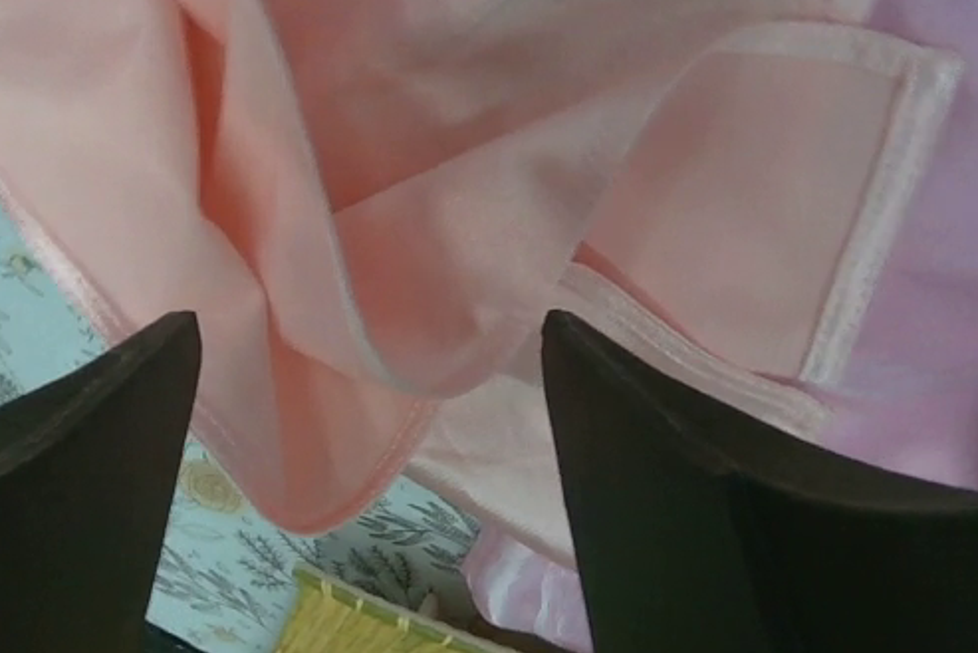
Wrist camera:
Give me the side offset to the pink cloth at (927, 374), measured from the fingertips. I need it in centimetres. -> right 13.9 cm
